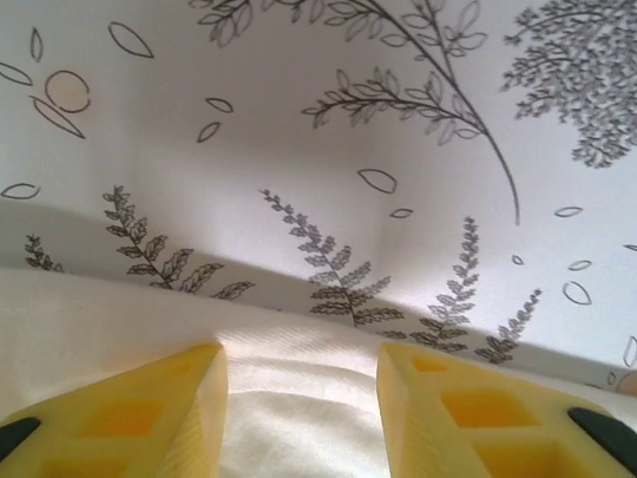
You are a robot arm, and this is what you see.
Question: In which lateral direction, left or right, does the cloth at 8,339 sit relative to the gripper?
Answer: left

